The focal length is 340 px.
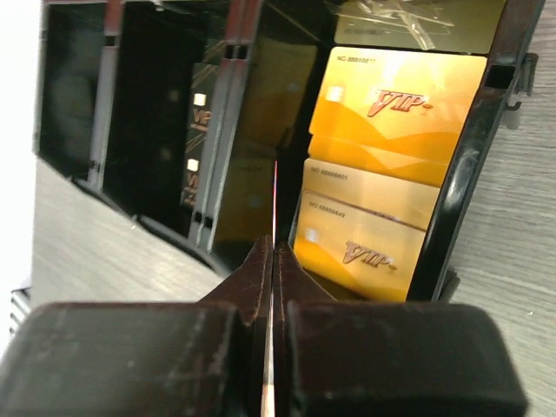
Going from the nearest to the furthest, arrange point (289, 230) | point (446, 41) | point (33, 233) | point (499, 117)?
point (499, 117)
point (446, 41)
point (289, 230)
point (33, 233)

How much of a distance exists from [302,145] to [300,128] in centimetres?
1.4

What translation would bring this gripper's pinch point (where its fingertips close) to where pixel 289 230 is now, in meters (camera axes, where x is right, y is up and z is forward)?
(0.010, 0.002, 0.091)

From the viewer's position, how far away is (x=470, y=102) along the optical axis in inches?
6.45

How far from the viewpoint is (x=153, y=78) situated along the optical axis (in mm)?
254

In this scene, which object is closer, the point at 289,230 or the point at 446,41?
the point at 446,41

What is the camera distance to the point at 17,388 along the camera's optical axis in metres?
0.030

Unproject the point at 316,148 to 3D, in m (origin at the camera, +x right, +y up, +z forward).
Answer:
(0.023, 0.037, 0.209)

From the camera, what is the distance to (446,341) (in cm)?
3.2

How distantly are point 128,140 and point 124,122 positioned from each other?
1.4 cm

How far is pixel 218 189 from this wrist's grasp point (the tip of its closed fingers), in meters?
0.049

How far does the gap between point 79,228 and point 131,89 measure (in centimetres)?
26.9

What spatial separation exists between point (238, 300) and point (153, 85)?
0.225 meters

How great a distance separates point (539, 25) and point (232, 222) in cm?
18.1

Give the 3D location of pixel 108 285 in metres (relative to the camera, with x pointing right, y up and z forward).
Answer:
(-0.203, -0.092, 0.401)

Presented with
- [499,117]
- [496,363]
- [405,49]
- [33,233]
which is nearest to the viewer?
[496,363]

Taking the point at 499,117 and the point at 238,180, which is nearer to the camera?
the point at 499,117

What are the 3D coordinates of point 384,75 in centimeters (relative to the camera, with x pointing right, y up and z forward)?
(5.8, 7.3, 18.6)

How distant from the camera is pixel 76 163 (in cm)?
34.5

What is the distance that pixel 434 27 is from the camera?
14.3 cm

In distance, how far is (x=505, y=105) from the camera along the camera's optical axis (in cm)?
10.7

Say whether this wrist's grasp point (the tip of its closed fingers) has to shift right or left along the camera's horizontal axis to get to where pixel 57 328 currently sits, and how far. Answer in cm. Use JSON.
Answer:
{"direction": "left", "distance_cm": 1.9}

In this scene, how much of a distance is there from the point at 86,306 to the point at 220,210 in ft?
0.482

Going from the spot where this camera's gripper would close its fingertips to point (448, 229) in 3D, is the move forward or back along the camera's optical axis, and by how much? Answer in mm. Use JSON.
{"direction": "back", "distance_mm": 33}

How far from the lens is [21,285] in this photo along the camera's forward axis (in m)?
0.587

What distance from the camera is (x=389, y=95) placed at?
185 mm

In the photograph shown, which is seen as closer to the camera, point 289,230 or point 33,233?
point 289,230
